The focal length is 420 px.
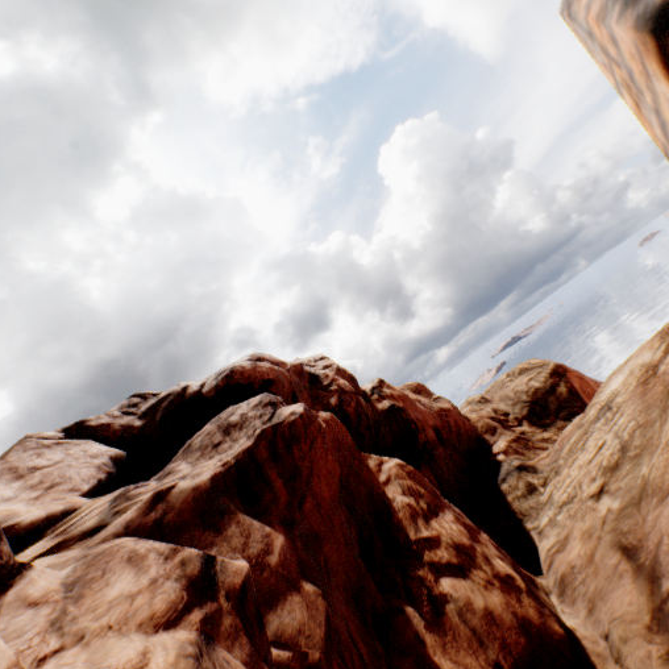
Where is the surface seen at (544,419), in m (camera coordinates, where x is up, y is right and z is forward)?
(-4.61, 11.64, 23.47)

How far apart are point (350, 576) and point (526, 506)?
9882mm

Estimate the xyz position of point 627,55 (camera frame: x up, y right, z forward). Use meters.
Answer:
(3.26, 3.42, 4.62)

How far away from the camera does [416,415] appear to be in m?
20.2

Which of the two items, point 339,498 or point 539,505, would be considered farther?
point 539,505

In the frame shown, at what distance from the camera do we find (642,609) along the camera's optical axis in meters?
7.97

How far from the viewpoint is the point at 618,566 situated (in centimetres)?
952

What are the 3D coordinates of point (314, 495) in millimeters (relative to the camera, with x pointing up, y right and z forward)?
(-3492, -432, 9534)

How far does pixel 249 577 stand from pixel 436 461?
15.2m

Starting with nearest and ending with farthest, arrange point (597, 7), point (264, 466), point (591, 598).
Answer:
point (597, 7), point (264, 466), point (591, 598)

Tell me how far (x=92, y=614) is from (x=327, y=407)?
13984 millimetres

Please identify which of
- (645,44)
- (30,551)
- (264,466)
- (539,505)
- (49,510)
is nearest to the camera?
(645,44)

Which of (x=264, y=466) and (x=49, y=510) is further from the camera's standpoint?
(x=264, y=466)

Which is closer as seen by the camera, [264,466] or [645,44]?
[645,44]

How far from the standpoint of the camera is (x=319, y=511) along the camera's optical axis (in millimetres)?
9259

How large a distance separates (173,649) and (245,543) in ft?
13.1

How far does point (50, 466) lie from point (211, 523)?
4.78 meters

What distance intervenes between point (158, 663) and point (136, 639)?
373mm

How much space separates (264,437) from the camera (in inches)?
379

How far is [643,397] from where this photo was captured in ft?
39.2

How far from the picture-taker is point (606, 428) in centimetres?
1315

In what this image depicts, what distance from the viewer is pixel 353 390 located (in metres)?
18.9

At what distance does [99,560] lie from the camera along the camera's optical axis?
3.94 metres
